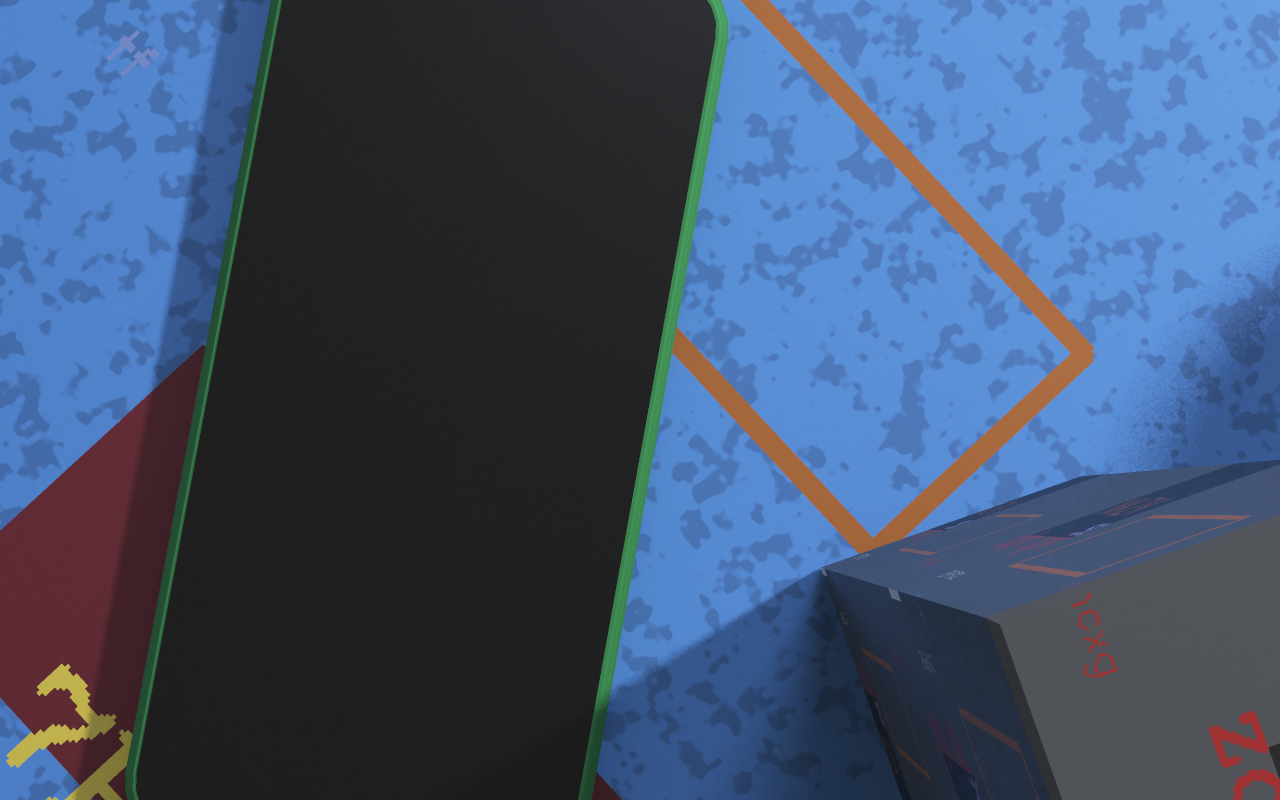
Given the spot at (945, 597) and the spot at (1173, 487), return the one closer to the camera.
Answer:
Of the spot at (945, 597) and the spot at (1173, 487), the one in front from the camera's view is the spot at (945, 597).
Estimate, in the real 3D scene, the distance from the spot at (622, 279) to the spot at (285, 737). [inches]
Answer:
Straight-line distance, the spot at (622, 279) to the spot at (285, 737): 3.4 inches.
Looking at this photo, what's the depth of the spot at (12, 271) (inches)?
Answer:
Looking through the camera, the spot at (12, 271) is about 15.4 inches away.
